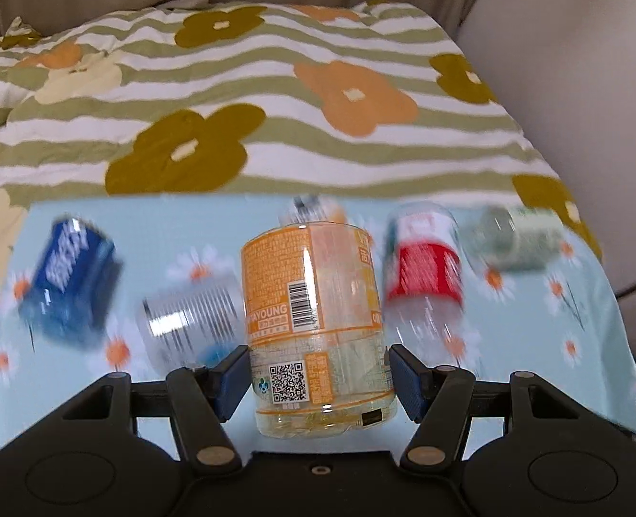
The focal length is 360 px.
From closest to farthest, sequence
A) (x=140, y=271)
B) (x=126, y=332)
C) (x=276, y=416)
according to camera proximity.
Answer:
(x=276, y=416) → (x=126, y=332) → (x=140, y=271)

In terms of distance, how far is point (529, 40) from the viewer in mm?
813

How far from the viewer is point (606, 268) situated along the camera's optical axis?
69.2cm

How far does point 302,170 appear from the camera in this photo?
0.577m

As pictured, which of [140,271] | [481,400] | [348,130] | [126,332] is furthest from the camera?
[348,130]

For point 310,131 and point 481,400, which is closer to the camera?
point 481,400

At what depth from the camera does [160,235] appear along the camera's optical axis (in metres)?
0.304

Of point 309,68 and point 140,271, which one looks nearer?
point 140,271

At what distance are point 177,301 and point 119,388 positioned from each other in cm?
14.1

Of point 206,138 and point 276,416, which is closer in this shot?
point 276,416

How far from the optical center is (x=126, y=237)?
297 millimetres

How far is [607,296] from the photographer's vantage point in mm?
328

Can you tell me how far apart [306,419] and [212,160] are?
0.538 m

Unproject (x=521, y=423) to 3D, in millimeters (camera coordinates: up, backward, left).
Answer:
(-37, -66, -47)

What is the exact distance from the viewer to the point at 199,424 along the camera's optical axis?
0.230 feet

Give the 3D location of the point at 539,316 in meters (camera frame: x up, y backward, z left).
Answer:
(-0.060, -0.328, -0.239)

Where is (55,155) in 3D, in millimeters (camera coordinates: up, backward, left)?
(216, -564, 537)

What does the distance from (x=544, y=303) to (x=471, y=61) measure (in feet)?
3.799

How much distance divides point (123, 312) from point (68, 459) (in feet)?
0.794

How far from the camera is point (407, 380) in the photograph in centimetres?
11.2

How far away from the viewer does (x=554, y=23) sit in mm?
695

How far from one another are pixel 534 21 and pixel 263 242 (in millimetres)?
1180

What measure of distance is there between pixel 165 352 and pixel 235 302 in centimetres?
5.6
